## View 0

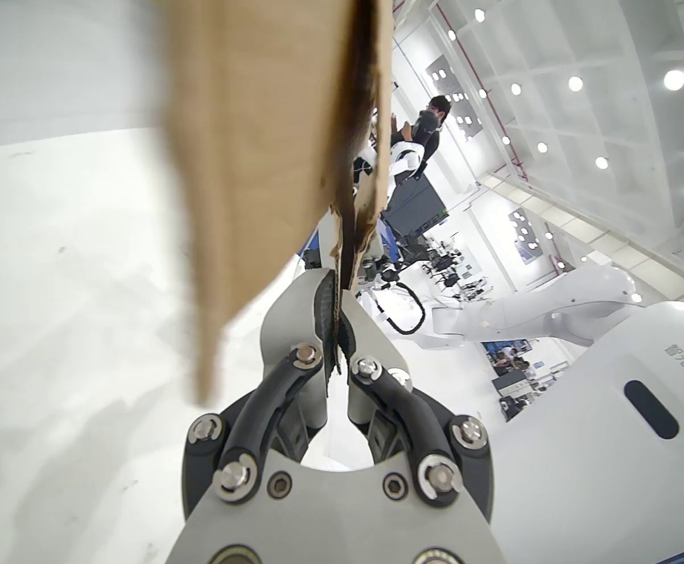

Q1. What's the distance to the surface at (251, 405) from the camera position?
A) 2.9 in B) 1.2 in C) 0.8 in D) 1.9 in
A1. A) 2.9 in

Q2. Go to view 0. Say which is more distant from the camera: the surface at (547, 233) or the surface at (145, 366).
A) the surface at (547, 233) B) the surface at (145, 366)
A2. A) the surface at (547, 233)

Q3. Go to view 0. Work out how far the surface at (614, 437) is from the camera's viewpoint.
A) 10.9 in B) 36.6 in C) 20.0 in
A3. A) 10.9 in

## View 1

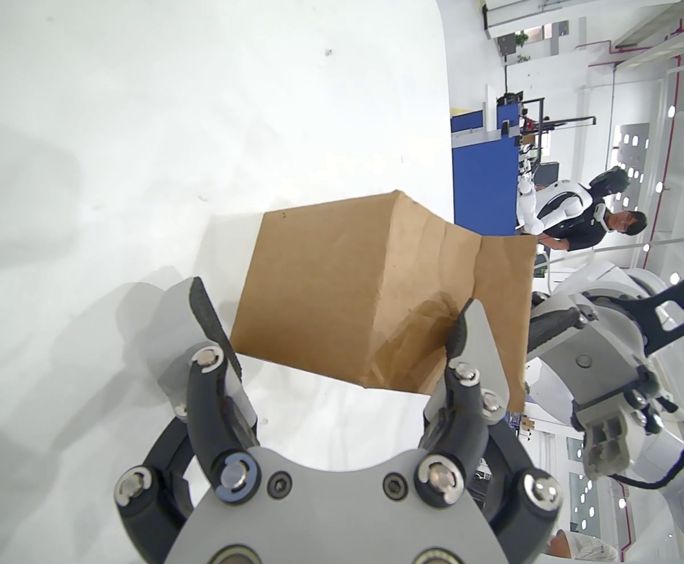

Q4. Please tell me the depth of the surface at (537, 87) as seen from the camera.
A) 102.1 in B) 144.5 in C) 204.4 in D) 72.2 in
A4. C) 204.4 in

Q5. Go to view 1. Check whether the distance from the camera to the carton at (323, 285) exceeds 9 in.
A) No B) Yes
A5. A) No

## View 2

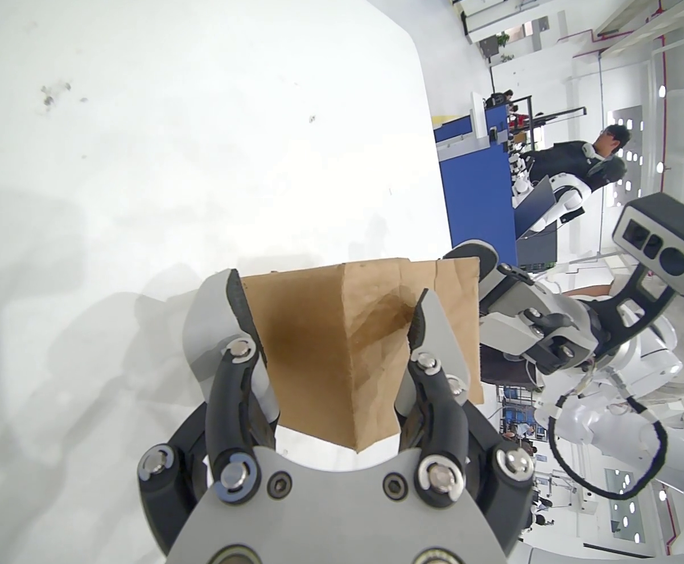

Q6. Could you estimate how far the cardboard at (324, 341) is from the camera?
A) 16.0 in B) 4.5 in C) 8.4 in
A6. B) 4.5 in

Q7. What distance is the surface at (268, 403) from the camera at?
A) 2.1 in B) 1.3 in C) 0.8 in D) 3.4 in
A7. D) 3.4 in

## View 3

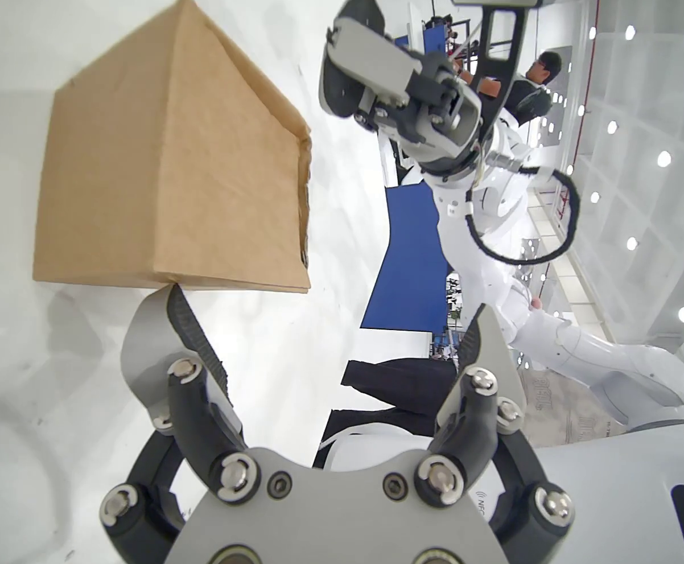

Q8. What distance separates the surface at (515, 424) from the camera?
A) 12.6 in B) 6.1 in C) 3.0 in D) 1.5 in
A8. C) 3.0 in

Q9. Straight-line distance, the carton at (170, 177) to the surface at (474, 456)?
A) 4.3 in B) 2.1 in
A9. A) 4.3 in

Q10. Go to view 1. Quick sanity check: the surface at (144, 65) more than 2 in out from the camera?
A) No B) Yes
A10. B) Yes

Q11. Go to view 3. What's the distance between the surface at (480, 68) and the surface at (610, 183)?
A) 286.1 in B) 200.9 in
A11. A) 286.1 in

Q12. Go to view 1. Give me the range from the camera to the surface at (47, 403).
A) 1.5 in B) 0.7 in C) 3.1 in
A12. C) 3.1 in

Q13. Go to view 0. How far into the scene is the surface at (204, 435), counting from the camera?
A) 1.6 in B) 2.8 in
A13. B) 2.8 in

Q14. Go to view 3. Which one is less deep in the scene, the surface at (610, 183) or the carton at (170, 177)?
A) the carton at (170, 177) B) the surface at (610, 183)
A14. A) the carton at (170, 177)

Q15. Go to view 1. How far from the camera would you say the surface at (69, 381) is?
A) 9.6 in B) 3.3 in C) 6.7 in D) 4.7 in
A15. B) 3.3 in

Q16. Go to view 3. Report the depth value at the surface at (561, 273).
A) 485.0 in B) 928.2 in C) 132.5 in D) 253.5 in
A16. D) 253.5 in

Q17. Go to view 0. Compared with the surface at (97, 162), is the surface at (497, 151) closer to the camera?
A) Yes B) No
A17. B) No

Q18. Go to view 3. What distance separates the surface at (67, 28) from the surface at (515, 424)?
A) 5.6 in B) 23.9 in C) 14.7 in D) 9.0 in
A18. D) 9.0 in

